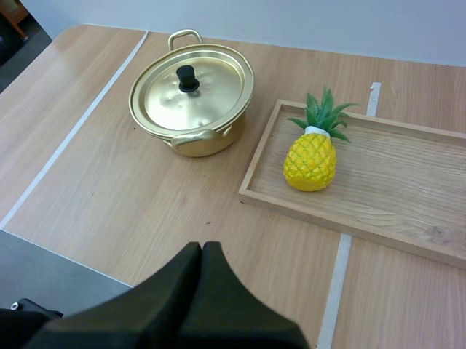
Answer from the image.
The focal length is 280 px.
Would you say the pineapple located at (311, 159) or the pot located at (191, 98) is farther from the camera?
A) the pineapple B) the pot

B

